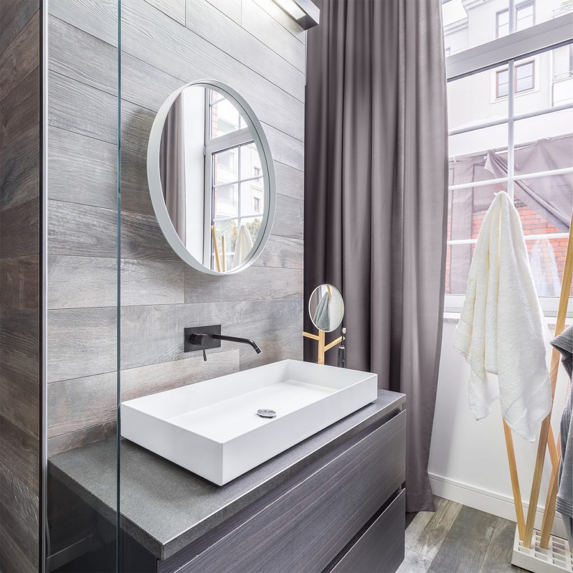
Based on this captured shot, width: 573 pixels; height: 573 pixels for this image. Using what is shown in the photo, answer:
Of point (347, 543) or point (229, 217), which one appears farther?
point (229, 217)

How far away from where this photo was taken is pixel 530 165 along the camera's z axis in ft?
5.55

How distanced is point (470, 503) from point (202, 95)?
6.54 feet

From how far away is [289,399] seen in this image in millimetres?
1274

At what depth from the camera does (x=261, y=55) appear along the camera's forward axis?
4.83 ft

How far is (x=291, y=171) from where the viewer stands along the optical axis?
162 cm

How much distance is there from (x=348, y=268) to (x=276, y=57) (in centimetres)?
94

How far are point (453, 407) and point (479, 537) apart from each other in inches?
19.9

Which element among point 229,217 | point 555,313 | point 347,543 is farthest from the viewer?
point 555,313

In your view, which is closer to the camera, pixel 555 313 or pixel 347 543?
pixel 347 543

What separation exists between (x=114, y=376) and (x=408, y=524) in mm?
1621

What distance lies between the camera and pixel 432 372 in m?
1.74

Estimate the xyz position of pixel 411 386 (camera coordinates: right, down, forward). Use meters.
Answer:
(0.55, 0.44, 1.72)

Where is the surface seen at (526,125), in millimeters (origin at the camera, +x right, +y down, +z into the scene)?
(1048, -704, 1703)

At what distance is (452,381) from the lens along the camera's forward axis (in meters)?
1.80

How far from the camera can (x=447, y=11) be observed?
6.05 feet

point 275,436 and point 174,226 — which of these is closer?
point 275,436

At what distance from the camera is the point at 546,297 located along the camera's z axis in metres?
1.65

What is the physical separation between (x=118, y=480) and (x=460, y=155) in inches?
75.4

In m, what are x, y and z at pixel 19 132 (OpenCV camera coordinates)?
(-0.46, -0.27, 0.67)

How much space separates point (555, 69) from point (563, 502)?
1.66 meters

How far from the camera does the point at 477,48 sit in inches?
69.3

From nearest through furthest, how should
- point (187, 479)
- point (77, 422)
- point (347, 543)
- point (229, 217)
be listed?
1. point (77, 422)
2. point (187, 479)
3. point (347, 543)
4. point (229, 217)
